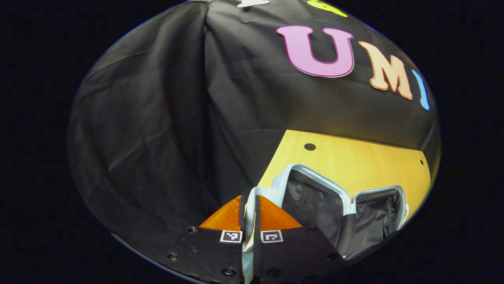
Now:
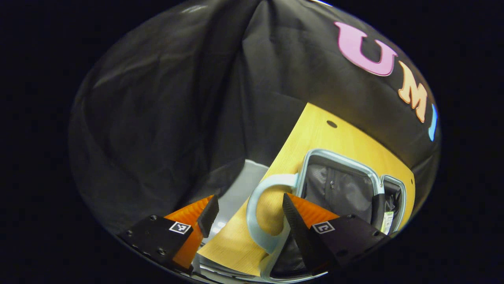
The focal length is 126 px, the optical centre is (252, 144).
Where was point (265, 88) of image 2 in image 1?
[245, 128]
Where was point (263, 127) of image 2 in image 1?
[258, 160]
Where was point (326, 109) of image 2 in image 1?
[305, 131]
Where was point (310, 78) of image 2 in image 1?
[277, 106]
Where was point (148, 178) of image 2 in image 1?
[168, 219]
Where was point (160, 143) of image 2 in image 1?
[170, 194]
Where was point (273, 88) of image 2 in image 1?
[251, 126]
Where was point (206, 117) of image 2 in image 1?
[202, 167]
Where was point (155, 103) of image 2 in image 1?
[156, 169]
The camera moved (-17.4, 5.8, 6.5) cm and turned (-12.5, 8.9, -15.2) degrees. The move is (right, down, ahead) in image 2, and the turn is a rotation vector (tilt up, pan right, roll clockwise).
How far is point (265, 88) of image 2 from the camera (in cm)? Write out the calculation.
Match in image 1: (245, 128)
Lens distortion: too large to triangulate
Depth ~ 62.8 cm
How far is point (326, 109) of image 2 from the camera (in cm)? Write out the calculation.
Match in image 1: (305, 131)
Lens distortion: too large to triangulate
Depth ~ 54.6 cm
